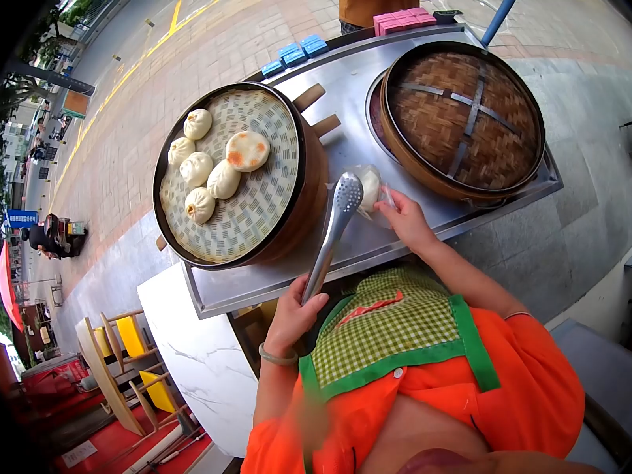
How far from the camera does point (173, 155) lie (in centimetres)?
51.3

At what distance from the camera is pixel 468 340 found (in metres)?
0.208

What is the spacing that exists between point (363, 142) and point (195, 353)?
107.5 centimetres

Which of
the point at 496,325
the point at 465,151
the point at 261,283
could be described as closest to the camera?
the point at 496,325

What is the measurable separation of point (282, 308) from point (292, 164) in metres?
0.273

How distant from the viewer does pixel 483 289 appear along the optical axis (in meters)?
0.342

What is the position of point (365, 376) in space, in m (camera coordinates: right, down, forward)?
(0.049, 0.148, 0.224)

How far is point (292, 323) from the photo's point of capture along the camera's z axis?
0.368 meters

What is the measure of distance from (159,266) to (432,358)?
2233 mm

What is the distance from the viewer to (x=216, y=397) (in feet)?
2.950

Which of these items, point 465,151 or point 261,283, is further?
point 261,283

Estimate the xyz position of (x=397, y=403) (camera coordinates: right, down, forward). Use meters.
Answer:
(0.075, 0.162, 0.185)

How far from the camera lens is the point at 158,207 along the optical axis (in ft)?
1.778

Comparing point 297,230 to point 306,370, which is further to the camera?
point 297,230

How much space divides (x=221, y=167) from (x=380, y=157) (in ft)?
1.265

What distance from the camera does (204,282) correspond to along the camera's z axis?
2.360 feet

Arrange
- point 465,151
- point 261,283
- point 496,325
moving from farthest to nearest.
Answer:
point 261,283, point 465,151, point 496,325

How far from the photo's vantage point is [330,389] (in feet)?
0.755

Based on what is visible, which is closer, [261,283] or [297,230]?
[297,230]

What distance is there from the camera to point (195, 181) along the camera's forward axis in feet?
1.673

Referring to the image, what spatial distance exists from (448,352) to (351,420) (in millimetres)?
127

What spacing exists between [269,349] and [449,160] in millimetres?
514

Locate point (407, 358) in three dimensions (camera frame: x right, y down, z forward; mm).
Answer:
(94, 129, 221)
